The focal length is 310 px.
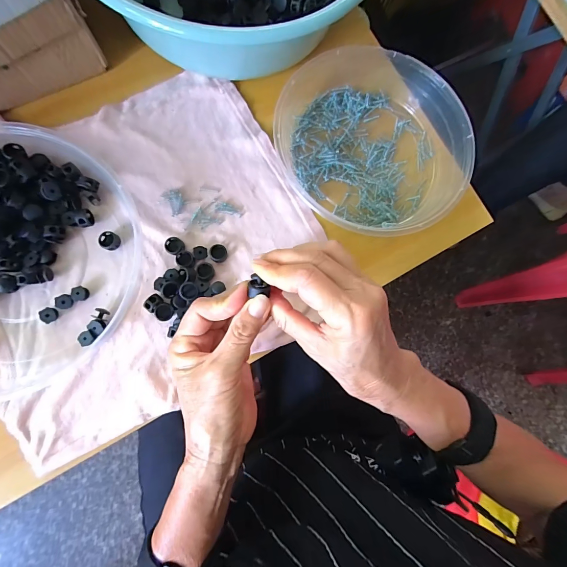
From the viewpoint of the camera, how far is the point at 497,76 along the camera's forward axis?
74.9cm

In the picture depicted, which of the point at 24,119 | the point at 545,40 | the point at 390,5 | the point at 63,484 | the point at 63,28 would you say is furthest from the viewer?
the point at 390,5

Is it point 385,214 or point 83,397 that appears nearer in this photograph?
point 83,397

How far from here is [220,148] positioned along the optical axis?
1.090ft

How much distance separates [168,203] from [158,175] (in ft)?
0.10

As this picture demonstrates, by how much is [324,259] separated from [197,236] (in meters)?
0.16

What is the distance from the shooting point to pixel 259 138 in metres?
0.33

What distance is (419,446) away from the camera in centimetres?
26.3

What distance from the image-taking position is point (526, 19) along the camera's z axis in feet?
2.14

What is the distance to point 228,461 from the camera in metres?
0.23

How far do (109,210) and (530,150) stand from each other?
0.80m

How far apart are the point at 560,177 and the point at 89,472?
3.980 ft

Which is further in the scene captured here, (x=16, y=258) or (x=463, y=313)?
(x=463, y=313)

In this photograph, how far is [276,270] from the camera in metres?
0.21

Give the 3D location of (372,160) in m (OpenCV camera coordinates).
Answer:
(0.098, -0.136, 0.346)

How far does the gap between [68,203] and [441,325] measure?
913 mm

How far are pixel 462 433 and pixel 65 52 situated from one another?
488 mm

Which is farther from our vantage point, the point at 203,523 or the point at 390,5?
the point at 390,5

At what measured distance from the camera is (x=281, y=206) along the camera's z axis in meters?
0.33

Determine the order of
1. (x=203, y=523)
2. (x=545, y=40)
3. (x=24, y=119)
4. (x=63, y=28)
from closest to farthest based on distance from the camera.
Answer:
1. (x=203, y=523)
2. (x=63, y=28)
3. (x=24, y=119)
4. (x=545, y=40)

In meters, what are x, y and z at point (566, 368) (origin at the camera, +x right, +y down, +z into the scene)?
(0.788, 0.237, 0.869)

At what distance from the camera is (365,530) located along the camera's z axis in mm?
240

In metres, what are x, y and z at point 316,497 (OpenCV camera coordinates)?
(0.031, 0.198, 0.289)
